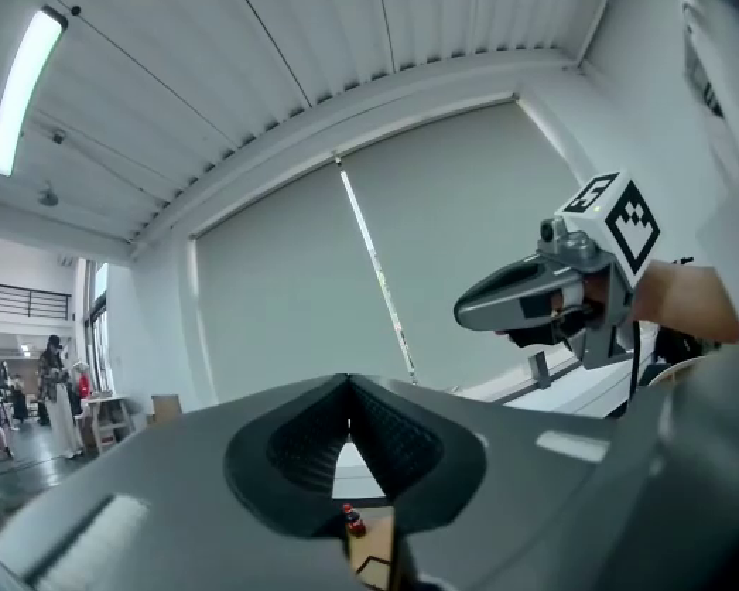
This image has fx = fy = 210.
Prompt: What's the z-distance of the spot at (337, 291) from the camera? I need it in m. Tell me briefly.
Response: The spot at (337, 291) sits 1.51 meters from the camera.

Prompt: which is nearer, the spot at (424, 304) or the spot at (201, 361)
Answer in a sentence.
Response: Between the spot at (424, 304) and the spot at (201, 361), the one closer to the camera is the spot at (424, 304).

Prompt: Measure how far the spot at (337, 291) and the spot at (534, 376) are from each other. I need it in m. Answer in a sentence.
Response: distance from the spot at (337, 291) to the spot at (534, 376) is roughly 1.57 meters

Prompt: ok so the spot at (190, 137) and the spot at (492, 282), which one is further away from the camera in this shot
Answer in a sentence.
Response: Measured from the camera, the farther of the spot at (190, 137) and the spot at (492, 282) is the spot at (190, 137).

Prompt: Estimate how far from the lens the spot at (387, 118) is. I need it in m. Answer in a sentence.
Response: The distance from the camera to the spot at (387, 118) is 1.36 meters.

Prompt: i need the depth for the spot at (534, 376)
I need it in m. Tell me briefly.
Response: The depth of the spot at (534, 376) is 1.31 meters.

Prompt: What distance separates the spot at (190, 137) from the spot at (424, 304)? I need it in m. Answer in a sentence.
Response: distance from the spot at (190, 137) to the spot at (424, 304) is roughly 2.25 meters

